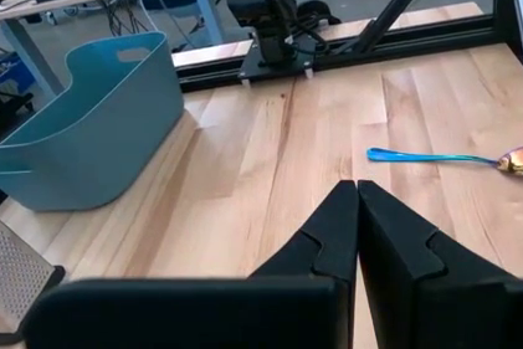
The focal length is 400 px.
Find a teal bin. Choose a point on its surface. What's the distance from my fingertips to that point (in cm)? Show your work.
Where the fingertips would meet: at (358, 201), depth ~ 11.0 cm
Teal bin: at (73, 157), depth ~ 43.8 cm
Ahead = object depth - fingertip depth = 43.8 - 11.0 = 32.8 cm
Right of the fingertips ~ -28.1 cm
Down from the fingertips ~ 0.9 cm
Distance = sqrt(ahead**2 + right**2 + down**2) = sqrt(32.8**2 + (-28.1)**2 + 0.9**2) = 43.2 cm
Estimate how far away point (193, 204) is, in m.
0.464
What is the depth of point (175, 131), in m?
0.604
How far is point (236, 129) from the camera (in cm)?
57.5
